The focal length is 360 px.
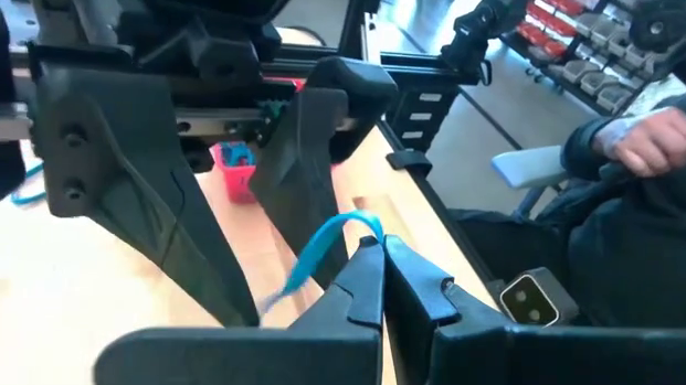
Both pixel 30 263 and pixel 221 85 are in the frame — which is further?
pixel 30 263

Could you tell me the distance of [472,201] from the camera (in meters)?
1.703

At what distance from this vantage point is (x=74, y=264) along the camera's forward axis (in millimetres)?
266

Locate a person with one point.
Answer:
(643,139)

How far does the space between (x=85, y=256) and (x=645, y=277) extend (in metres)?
0.800

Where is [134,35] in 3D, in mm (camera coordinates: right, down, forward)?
(-68, -51, 117)

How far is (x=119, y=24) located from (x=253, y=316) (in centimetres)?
10.0

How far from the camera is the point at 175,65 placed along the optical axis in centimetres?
12.8

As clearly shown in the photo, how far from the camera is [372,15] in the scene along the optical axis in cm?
51.0

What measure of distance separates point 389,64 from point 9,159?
57.4 cm

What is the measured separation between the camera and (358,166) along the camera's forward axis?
0.427 m

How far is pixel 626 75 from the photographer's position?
2.716 meters

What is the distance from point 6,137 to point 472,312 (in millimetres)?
131

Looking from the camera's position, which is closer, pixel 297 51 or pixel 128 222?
pixel 128 222

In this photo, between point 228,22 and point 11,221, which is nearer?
point 228,22

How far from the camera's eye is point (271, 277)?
29.7 centimetres

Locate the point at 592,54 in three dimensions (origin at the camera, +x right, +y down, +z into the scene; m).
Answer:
(2.067, -1.143, 2.918)

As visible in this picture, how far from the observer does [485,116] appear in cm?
237.9
